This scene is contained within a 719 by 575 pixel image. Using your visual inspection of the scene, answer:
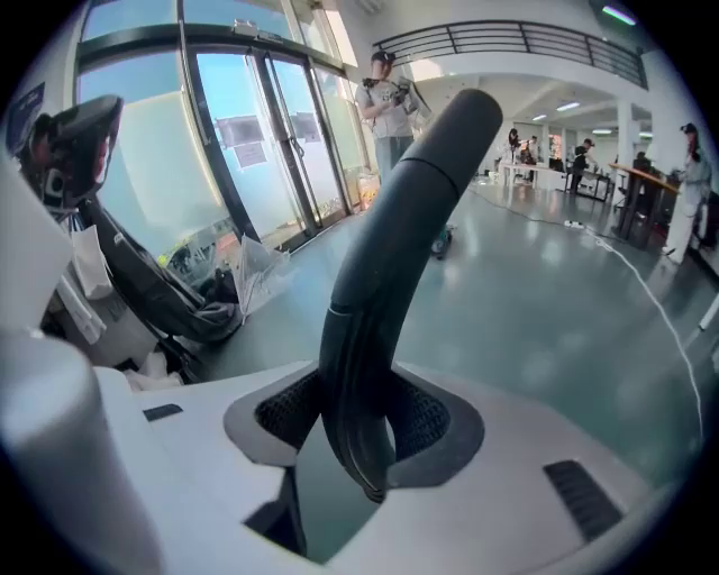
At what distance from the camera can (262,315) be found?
106.5cm

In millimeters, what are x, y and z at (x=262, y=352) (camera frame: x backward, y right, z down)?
(-803, -507, 379)

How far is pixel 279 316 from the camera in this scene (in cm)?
101.5

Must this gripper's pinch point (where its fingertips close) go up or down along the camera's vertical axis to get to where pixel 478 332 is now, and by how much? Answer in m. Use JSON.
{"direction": "down", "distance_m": 0.163}

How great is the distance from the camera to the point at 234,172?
1.17 metres

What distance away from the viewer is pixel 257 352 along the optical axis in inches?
31.82

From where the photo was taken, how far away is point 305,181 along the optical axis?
1.80 m

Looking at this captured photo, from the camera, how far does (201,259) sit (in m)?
1.08

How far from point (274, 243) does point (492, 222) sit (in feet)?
7.49

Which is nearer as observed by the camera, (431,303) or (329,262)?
(431,303)

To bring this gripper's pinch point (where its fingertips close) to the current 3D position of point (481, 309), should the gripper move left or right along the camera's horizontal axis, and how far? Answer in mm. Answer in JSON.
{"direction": "right", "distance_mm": 599}

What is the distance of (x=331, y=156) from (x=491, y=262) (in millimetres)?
2369

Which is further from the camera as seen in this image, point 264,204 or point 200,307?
point 264,204

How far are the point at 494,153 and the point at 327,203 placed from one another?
8104 millimetres

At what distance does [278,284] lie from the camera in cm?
123.4

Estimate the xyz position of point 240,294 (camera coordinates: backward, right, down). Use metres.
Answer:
(-1.068, -0.823, 0.094)

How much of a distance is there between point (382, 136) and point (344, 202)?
135.8 centimetres

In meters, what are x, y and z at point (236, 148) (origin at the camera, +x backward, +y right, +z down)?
(-1.110, -1.099, -1.217)

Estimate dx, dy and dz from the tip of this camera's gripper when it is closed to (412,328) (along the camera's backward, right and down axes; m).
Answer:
(-0.610, 0.256, 0.155)

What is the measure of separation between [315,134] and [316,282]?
205.6 cm

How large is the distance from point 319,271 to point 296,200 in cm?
105.9

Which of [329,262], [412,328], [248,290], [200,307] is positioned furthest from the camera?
[329,262]

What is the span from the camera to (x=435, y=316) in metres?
0.74

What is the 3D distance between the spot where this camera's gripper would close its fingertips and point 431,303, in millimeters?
794

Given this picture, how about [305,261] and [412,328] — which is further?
[305,261]

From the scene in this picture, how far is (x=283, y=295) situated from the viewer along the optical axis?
3.903 feet

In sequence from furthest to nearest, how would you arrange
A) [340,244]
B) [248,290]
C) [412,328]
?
[340,244] → [248,290] → [412,328]
